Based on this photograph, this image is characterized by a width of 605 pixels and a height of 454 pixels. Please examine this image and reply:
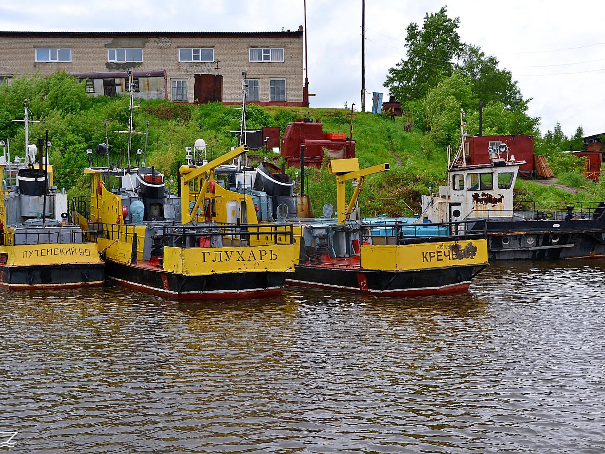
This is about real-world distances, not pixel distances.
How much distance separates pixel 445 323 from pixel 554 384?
4618 mm

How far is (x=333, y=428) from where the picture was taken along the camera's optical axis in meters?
9.57

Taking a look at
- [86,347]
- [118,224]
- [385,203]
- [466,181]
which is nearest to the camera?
[86,347]

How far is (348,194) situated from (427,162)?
36.9ft

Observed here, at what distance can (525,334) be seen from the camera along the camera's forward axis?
1497cm

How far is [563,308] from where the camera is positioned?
1776 centimetres

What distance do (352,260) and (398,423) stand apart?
11.7 meters

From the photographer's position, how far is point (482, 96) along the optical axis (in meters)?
64.3

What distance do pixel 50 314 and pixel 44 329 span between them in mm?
1758

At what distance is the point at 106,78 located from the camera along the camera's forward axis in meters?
47.8

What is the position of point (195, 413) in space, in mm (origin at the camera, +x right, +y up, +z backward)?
(-1631, -2846, -10082)

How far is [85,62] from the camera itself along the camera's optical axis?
49.0 metres

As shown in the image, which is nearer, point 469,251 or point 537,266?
point 469,251

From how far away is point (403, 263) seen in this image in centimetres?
1843

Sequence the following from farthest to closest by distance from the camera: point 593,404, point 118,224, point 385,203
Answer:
1. point 385,203
2. point 118,224
3. point 593,404

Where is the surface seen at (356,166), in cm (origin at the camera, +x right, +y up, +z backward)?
(168, 188, -2055)

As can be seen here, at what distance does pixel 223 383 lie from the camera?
11.5 m

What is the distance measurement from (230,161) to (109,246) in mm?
8785

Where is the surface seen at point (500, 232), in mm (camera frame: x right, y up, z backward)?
(8260, -231, -27716)

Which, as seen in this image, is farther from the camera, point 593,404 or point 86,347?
point 86,347

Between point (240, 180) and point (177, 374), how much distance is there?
45.5 feet

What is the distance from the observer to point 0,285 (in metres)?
21.4

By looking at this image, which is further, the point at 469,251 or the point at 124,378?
the point at 469,251
